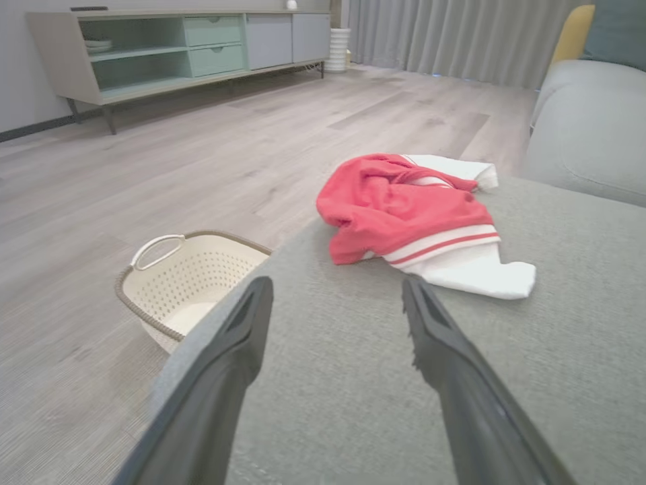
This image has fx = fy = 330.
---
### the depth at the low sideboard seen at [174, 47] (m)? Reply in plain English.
Roughly 1.79 meters.

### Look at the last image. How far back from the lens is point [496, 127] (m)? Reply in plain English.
Close to 1.94 meters.

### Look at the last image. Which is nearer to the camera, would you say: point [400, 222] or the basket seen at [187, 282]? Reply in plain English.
Point [400, 222].

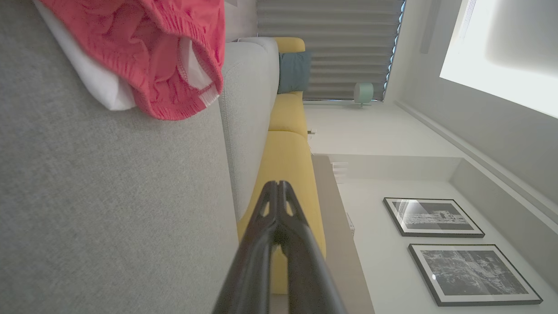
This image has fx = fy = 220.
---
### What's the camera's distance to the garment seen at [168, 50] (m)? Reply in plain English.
0.17 meters from the camera.

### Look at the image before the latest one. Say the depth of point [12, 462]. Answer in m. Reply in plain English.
The depth is 0.47 meters.

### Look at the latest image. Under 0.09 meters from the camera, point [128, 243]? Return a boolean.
false

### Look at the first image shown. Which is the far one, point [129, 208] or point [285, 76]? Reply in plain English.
Point [285, 76] is more distant.

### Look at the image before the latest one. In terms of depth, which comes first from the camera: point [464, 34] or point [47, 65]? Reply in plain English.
Point [47, 65] is nearer the lens.

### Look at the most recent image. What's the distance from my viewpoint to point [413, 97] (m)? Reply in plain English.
Maybe 3.39 meters.

